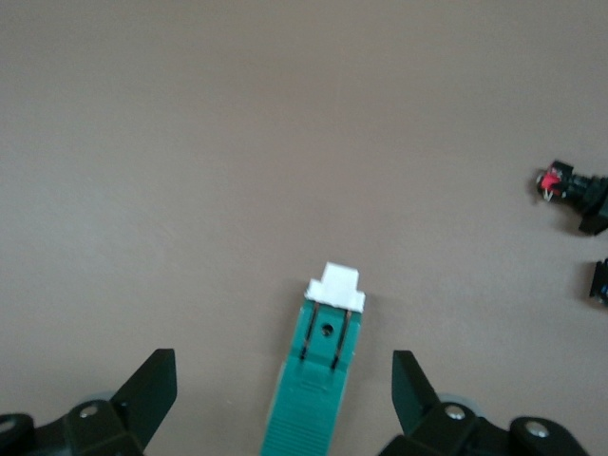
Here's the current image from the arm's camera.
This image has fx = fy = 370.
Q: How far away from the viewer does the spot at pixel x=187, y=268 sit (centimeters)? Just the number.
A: 30.5
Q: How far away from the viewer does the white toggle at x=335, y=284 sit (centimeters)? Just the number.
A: 25.1
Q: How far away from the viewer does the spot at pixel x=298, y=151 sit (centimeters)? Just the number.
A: 33.4
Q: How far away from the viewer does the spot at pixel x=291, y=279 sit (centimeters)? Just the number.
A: 30.1
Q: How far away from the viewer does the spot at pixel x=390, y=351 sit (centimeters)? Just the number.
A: 28.5
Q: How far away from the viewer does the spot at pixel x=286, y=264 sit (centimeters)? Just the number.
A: 30.5
